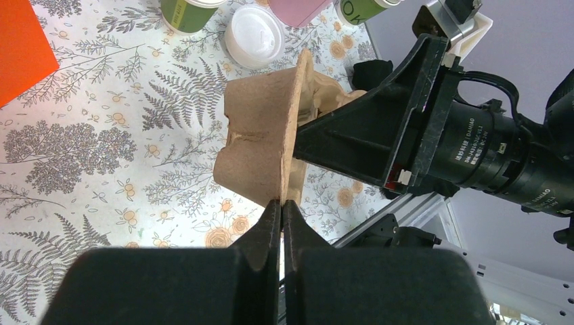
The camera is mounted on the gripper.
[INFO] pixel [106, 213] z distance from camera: 0.368 meters
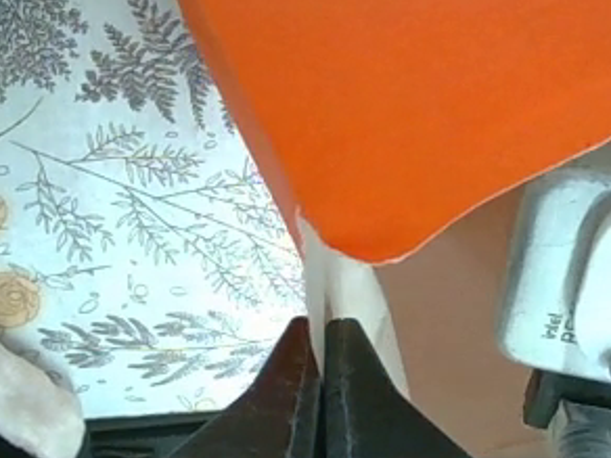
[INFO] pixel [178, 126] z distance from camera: 0.383 meters
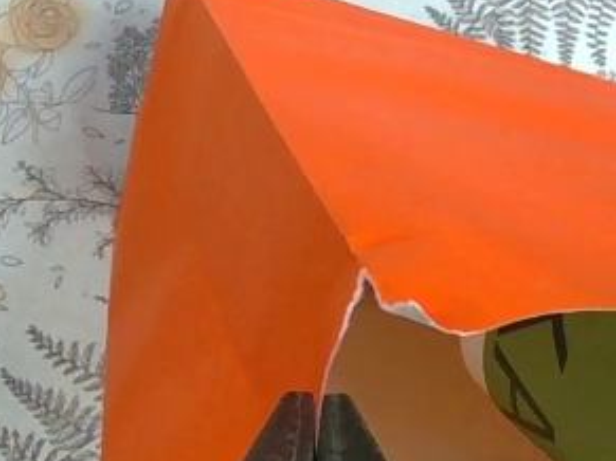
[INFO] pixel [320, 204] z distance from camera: 0.148 meters
